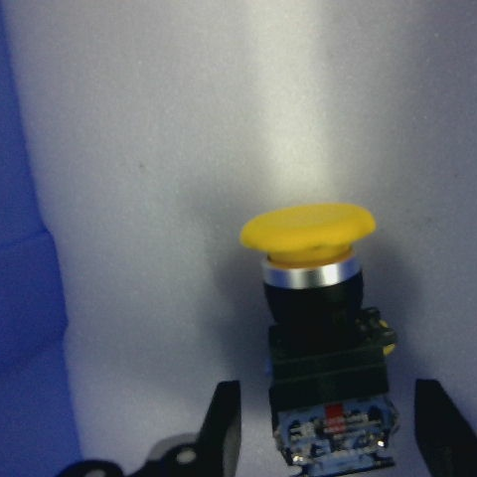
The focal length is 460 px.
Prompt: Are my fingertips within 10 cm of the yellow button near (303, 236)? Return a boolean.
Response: true

